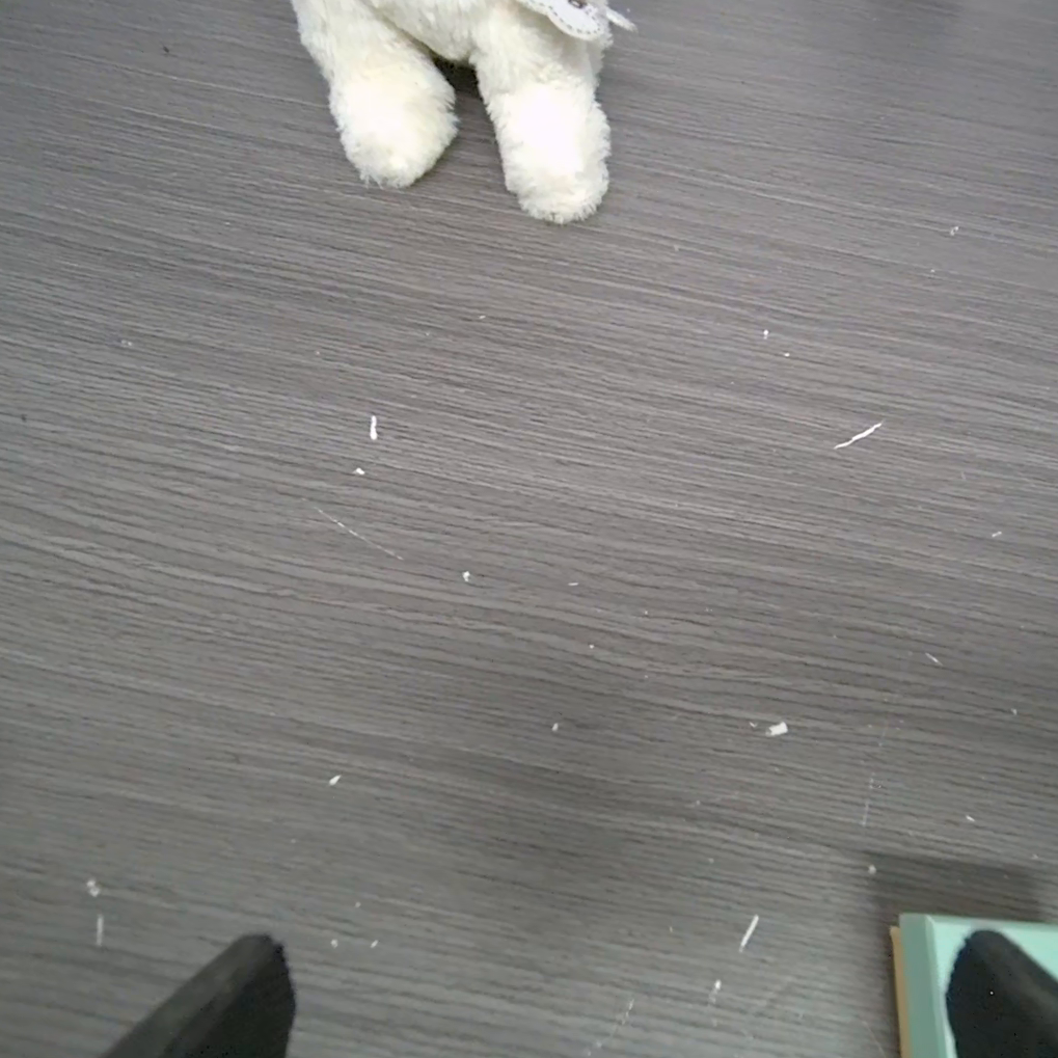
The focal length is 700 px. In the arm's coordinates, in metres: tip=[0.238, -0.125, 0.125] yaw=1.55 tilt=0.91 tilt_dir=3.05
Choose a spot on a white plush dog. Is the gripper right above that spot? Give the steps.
White plush dog: at (529, 30)
Where the gripper would land: (568, 953)
Gap right in the picture ≈ -0.025 m
Gap up in the picture ≈ 0.291 m
Picture right, in the arm's axes = (cos(yaw), sin(yaw)) = (cos(1.55), sin(1.55)) = (0.021, 1.000)
Picture up, in the arm's axes = (-sin(yaw), cos(yaw)) = (-1.000, 0.021)
Move = gap right × picture right + gap up × picture up = -0.025 × (0.021, 1.000) + 0.291 × (-1.000, 0.021) = (-0.292, -0.019) m
Target = tip + move = (0.238, -0.125) + (-0.292, -0.019) = (-0.054, -0.144) m
Length of the move = √((-0.292)² + (-0.019)²) = 0.293 m
Lined up (within 0.02 m)? 0.293 ≥ 0.02, so no
